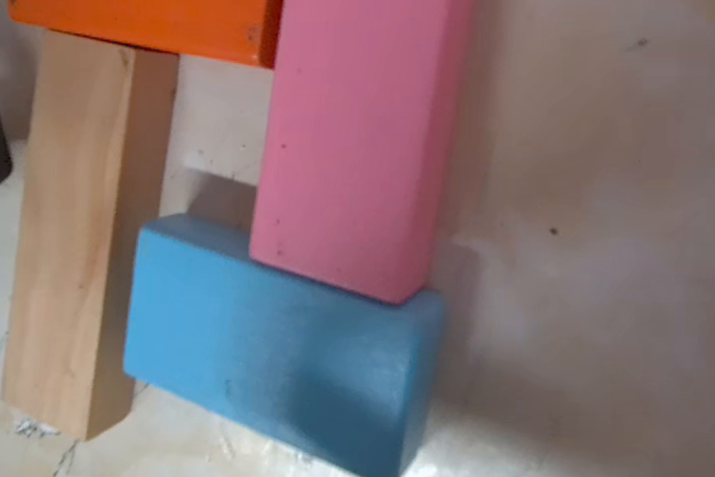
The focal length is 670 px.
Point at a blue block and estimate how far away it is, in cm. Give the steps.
Pixel: (309, 361)
Endpoints: (252, 429), (299, 276)
Span in the image = √((299 − 252)² + (429 − 276)²) = 160 px
Physical span ≈ 2.8 cm
Distance from the camera = focal length × physical span ÷ span in the image = 670 × 2.8 ÷ 160 = 11.7 cm
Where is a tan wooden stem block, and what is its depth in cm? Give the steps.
Pixel: (105, 86)
Endpoints: (57, 429), (110, 43)
Span in the image = √((110 − 57)² + (429 − 43)²) = 390 px
Physical span ≈ 7.5 cm
Distance from the camera = focal length × physical span ÷ span in the image = 670 × 7.5 ÷ 390 = 12.9 cm
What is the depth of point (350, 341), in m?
0.110
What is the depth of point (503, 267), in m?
0.114
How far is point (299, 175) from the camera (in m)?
0.112
